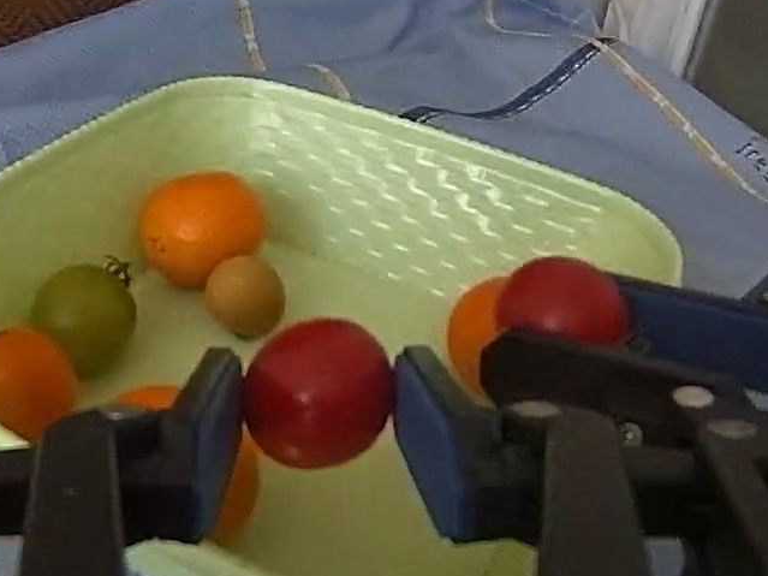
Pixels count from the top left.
Prompt: If the frame stays fixed, which way must the picture move to put the green fruit at (81, 308) in the centre, right or left?
Response: Right.

Prompt: A point one quarter of the way from the orange fruit at (201, 221) toward the red tomato at (321, 378) lies on which side of the orange fruit at (201, 221), left or right?
Response: Right.

Prompt: If they were exactly equal in size, which would fill less of the frame: the orange fruit at (201, 221) or the red tomato at (321, 378)?
Response: The orange fruit.

Prompt: If a horizontal line sweeps down the photo from its top edge, which would it touch first, the orange fruit at (201, 221) or the green fruit at (81, 308)?
Response: The orange fruit.

Prompt: Which horizontal direction in the camera image points from the green fruit at (81, 308) toward the orange fruit at (201, 221): right or left?
Response: Right.

